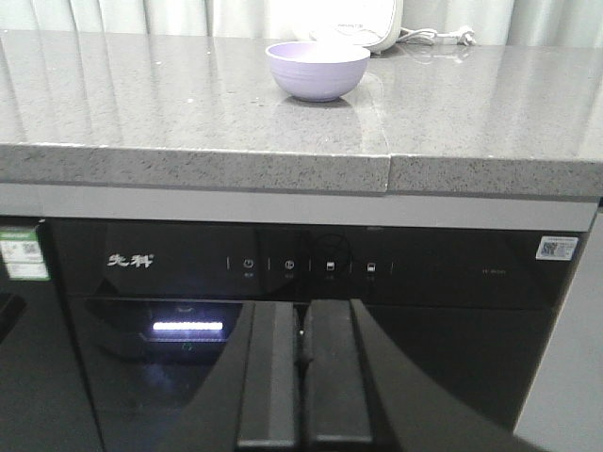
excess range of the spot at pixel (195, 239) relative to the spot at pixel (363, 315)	16.5 inches.
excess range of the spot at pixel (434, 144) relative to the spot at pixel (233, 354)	15.3 inches.
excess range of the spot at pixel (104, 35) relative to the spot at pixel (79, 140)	20.5 inches.
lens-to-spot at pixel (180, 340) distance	23.5 inches.
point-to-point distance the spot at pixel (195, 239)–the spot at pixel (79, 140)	6.1 inches.
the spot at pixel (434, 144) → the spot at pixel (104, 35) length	31.7 inches.
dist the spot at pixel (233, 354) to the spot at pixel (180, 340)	21.3 inches.
